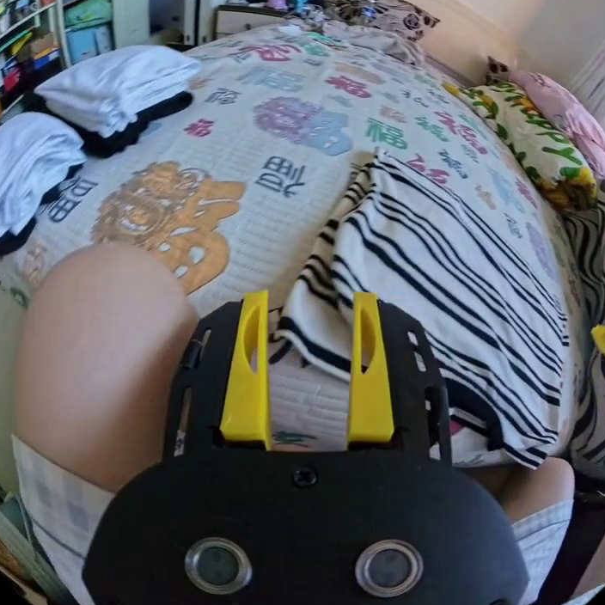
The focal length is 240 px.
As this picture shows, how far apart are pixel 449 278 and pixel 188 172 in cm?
46.7

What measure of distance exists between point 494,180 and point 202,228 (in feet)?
2.870

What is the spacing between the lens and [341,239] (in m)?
0.327

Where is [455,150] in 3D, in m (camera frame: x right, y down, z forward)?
(0.474, -0.466, 0.568)

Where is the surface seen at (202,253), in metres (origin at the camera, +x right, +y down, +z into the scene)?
(-0.134, -0.063, 0.303)

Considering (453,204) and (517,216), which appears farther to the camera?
(517,216)

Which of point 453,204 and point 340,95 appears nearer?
point 453,204

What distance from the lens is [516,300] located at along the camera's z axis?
1.342 feet

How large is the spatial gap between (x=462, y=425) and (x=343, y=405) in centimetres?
21.3

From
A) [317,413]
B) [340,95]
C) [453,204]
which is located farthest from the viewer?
[340,95]

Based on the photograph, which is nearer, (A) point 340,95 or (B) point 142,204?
(B) point 142,204

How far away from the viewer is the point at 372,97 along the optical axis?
576 mm

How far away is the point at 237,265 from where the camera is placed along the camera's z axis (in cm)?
31.2

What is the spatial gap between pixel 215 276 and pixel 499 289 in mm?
530

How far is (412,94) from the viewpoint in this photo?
0.692 meters

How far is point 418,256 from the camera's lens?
1.159ft

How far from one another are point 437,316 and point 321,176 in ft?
0.996

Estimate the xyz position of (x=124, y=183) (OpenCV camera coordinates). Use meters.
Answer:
(-0.298, -0.190, 0.306)

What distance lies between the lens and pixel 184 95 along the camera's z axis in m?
0.365

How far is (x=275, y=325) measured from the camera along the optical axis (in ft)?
0.926

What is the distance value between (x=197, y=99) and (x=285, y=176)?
33.4cm

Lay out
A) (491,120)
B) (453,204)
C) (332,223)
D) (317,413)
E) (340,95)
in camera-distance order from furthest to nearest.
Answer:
(491,120) > (340,95) > (453,204) > (332,223) > (317,413)

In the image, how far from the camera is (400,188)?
0.389 metres
